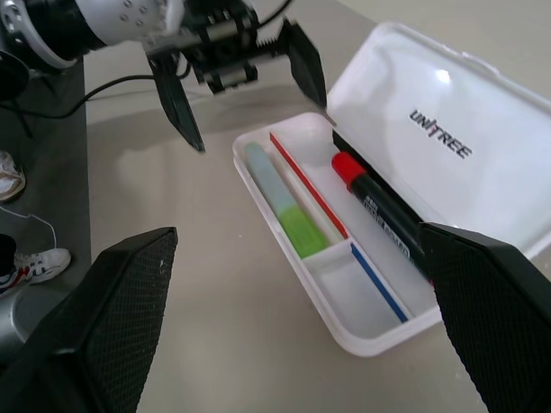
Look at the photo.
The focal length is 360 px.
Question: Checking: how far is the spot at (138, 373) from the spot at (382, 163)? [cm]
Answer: 22.2

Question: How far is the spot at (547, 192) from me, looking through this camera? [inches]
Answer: 7.3

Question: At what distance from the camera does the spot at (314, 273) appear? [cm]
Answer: 22.4

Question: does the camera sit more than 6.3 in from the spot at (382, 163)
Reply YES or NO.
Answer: YES

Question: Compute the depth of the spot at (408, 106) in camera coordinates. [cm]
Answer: 24.9

